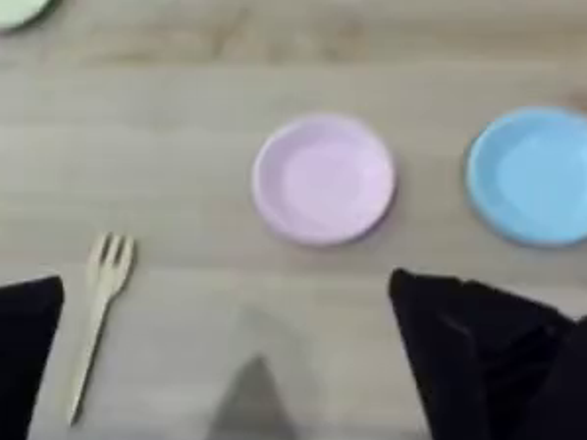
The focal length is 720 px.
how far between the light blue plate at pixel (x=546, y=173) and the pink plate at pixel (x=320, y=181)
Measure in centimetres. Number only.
12.1
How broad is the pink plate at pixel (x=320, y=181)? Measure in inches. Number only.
3.1
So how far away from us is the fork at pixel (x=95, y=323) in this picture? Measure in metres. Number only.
0.413
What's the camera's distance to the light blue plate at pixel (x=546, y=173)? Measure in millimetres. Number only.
388
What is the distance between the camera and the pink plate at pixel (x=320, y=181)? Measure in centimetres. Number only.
40.9
